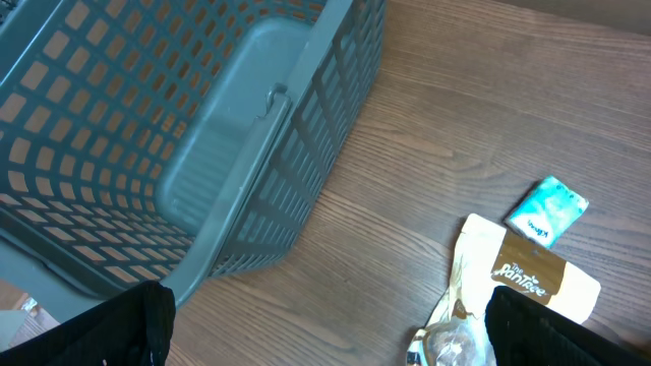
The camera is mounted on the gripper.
Query: How much farther off is the surface at (149, 122) than the surface at (422, 349)? Tell me briefly.
Result: About 3.0 inches.
Query: Depth check: which is nearer the camera, the surface at (257, 23) or the surface at (123, 276)? Tell me briefly.
Result: The surface at (123, 276) is closest.
Query: depth check: the surface at (119, 178) vs the surface at (42, 193), which is farther
Tell me briefly.
Result: The farther one is the surface at (119, 178).
Query: Any idea how far the surface at (488, 309) is from the surface at (149, 122)? Tell me briefly.
Result: My estimate is 18.0 inches.
Query: For this image, determine the depth of the surface at (488, 309). Tell me briefly.
Result: Close to 3.8 inches.
Query: Roughly how far is the surface at (42, 193) from the surface at (257, 23) in the actual scene? Tell me briefly.
Result: Somewhere around 14.9 inches.
Query: how far the surface at (119, 178) from the surface at (422, 349)
Tell me briefly.
Result: Around 16.6 inches, point to point.
